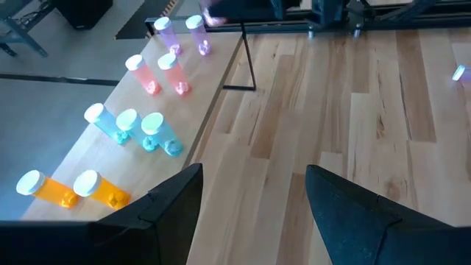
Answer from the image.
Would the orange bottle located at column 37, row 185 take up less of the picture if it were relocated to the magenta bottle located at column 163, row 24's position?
yes
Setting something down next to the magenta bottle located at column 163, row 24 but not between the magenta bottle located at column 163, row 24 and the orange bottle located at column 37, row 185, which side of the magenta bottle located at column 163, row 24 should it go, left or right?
right
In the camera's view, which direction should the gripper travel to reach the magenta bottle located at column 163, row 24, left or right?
left
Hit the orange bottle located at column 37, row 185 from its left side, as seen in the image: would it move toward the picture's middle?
yes
